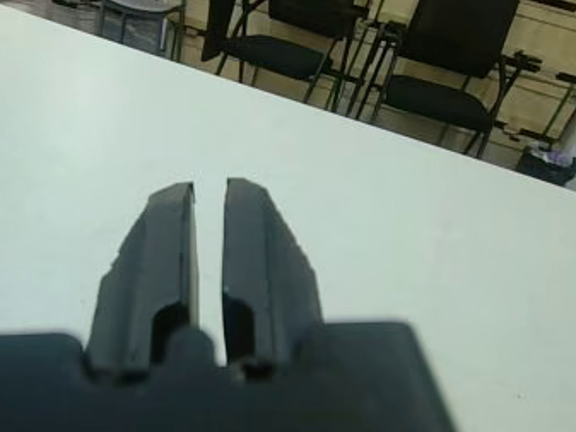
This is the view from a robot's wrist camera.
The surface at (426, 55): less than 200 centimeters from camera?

No

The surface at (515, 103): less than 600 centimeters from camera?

Yes

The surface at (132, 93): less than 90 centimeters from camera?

Yes

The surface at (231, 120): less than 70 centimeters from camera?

Yes

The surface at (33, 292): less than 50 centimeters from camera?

Yes

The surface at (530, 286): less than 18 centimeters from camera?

No

